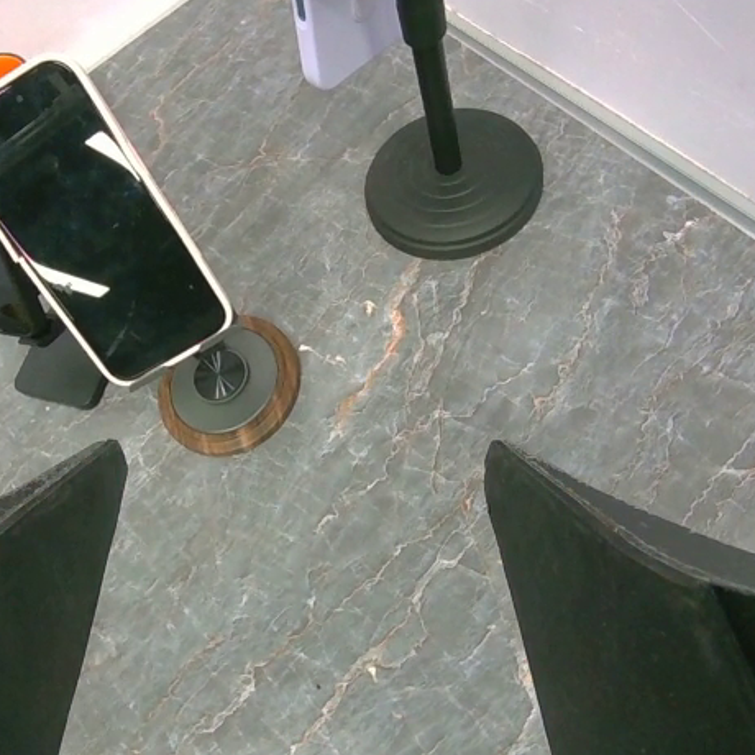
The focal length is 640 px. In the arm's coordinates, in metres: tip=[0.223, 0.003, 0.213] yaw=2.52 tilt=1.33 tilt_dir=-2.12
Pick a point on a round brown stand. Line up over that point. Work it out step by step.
Round brown stand: at (227, 398)
Where the gripper would land: (426, 578)
Offset right in the picture ≈ -0.108 m
Offset up in the picture ≈ 0.108 m
Picture right, in the arm's axes = (cos(yaw), sin(yaw)) = (cos(2.52), sin(2.52)) = (-0.813, 0.582)
Picture up, in the arm's axes = (-sin(yaw), cos(yaw)) = (-0.582, -0.813)
Move = offset right * picture right + offset up * picture up = -0.108 * (-0.813, 0.582) + 0.108 * (-0.582, -0.813) = (0.025, -0.151) m
Goal = tip + move = (0.223, 0.003) + (0.025, -0.151) = (0.248, -0.148) m
Length of the move = sqrt(0.025^2 + (-0.151)^2) = 0.153 m
Already lined up (within 0.02 m)? 0.153 >= 0.02, so no
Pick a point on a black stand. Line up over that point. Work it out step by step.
Black stand: at (453, 184)
Where the gripper would land: (426, 578)
Offset right in the picture ≈ 0.040 m
Offset up in the picture ≈ 0.228 m
Picture right, in the arm's axes = (cos(yaw), sin(yaw)) = (cos(2.52), sin(2.52)) = (-0.813, 0.582)
Picture up, in the arm's axes = (-sin(yaw), cos(yaw)) = (-0.582, -0.813)
Move = offset right * picture right + offset up * picture up = 0.040 * (-0.813, 0.582) + 0.228 * (-0.582, -0.813) = (-0.165, -0.162) m
Goal = tip + move = (0.223, 0.003) + (-0.165, -0.162) = (0.058, -0.159) m
Length of the move = sqrt((-0.165)^2 + (-0.162)^2) = 0.231 m
Already lined up (within 0.02 m)? 0.231 >= 0.02, so no
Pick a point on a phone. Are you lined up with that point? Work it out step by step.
Phone: at (38, 148)
Where the gripper would land: (426, 578)
Offset right in the picture ≈ -0.135 m
Offset up in the picture ≈ 0.170 m
Picture right, in the arm's axes = (cos(yaw), sin(yaw)) = (cos(2.52), sin(2.52)) = (-0.813, 0.582)
Picture up, in the arm's axes = (-sin(yaw), cos(yaw)) = (-0.582, -0.813)
Move = offset right * picture right + offset up * picture up = -0.135 * (-0.813, 0.582) + 0.170 * (-0.582, -0.813) = (0.011, -0.217) m
Goal = tip + move = (0.223, 0.003) + (0.011, -0.217) = (0.234, -0.214) m
Length of the move = sqrt(0.011^2 + (-0.217)^2) = 0.217 m
Lined up (within 0.02 m)? 0.217 >= 0.02, so no
